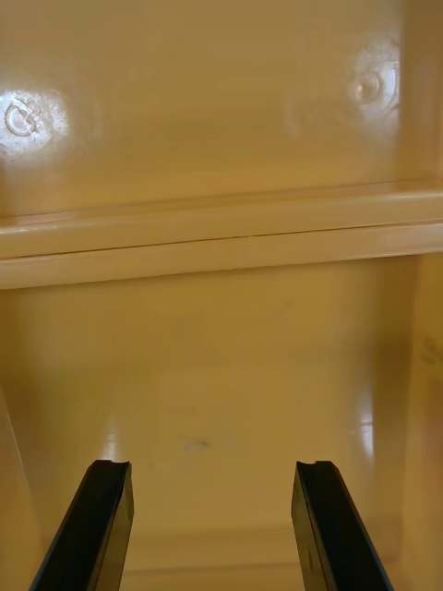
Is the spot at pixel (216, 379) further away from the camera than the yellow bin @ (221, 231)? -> yes
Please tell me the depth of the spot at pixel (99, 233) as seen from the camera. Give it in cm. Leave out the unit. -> 17.3
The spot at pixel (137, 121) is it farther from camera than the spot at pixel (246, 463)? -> no
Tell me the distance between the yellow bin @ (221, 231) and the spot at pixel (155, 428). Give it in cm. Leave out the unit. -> 17.3
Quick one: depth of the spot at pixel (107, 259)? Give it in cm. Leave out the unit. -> 17.7
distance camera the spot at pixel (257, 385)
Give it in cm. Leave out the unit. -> 26.6
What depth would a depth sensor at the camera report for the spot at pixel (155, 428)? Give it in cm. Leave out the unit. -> 27.5
